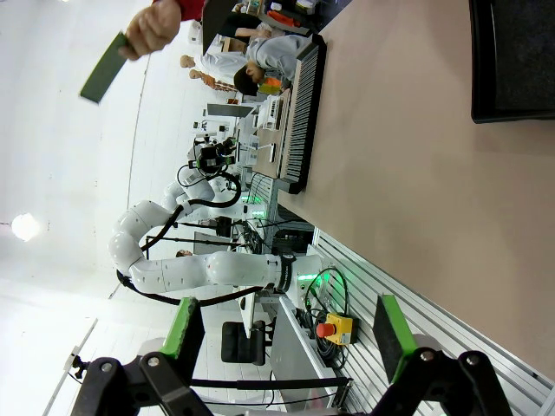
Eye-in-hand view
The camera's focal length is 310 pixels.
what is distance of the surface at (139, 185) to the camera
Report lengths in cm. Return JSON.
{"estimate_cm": 467.0}
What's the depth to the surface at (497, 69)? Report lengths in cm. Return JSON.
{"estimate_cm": 24.7}
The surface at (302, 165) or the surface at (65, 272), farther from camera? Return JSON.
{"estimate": "surface at (65, 272)"}
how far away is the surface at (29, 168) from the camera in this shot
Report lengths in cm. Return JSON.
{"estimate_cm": 403.1}
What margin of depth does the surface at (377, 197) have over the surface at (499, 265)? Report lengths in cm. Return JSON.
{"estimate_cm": 25.4}
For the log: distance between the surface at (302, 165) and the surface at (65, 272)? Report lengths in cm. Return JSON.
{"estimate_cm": 526.5}
